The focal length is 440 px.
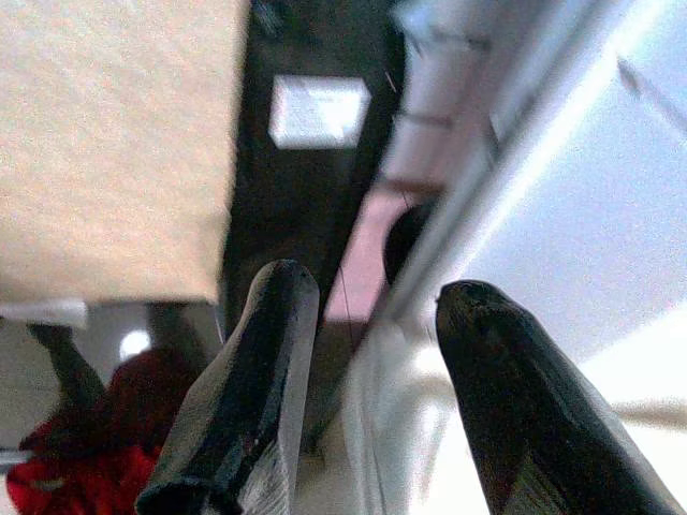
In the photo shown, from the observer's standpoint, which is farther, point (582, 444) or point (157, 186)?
point (157, 186)

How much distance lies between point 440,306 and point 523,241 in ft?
0.73

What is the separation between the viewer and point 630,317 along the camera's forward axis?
0.22 metres

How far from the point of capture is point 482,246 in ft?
1.09

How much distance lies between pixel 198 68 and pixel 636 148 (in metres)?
0.24

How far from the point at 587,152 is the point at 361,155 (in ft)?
0.49

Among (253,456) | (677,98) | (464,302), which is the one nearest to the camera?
(253,456)

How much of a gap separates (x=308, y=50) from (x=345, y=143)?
0.07 metres

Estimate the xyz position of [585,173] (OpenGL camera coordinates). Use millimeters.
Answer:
(139, 44, -247)

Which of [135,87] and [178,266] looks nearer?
[135,87]

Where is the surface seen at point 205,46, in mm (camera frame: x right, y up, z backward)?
(-75, 111, -236)

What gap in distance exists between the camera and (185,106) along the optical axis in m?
0.26

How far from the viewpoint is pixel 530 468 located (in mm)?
63

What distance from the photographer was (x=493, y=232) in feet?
1.05

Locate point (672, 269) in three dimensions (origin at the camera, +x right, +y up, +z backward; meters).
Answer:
(0.152, -0.009, -0.198)

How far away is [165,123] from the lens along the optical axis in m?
0.26

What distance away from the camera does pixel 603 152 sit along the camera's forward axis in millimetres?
235

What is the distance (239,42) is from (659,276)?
0.25m

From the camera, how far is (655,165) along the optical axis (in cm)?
20.8

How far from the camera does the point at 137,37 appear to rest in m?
0.22

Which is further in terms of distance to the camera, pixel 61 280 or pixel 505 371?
pixel 61 280

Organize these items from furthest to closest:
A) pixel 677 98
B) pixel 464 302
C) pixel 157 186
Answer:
1. pixel 157 186
2. pixel 677 98
3. pixel 464 302
